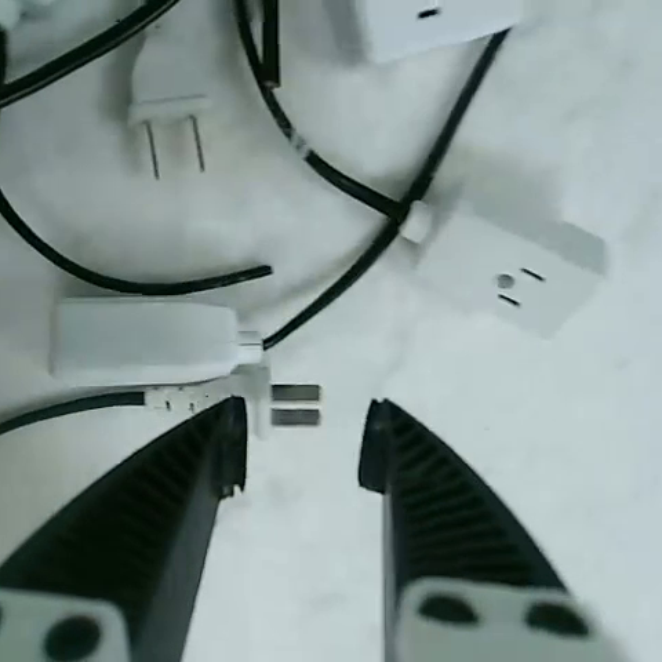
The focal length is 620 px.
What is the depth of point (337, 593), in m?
0.214
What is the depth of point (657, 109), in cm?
20.2
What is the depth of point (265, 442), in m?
0.202
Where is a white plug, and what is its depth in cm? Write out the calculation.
Pixel: (379, 28)
Edge pixels: (337, 31), (499, 31)
Size in pixels = 499 - 337 = 162 px
Real size ~ 4.7 cm
Distance = focal length * real size / size in pixels = 620 * 4.7 / 162 = 18.0 cm
